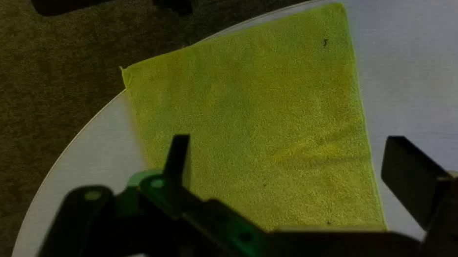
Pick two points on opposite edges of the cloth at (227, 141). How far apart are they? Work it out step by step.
Physical size: about 32.0 cm
Edge pixels: (146, 158), (363, 114)
Apparent size = sqrt((363 - 146)^2 + (158 - 114)^2) = 221 px
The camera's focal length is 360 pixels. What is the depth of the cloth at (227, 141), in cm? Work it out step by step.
Depth = focal length * physical size / apparent size = 360 * 32.0 / 221 = 52.1 cm
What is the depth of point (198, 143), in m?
0.532
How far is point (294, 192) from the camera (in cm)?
53.0
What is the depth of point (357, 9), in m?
0.458
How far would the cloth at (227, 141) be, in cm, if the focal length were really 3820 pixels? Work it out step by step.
Depth = focal length * physical size / apparent size = 3820 * 32.0 / 221 = 553.1 cm
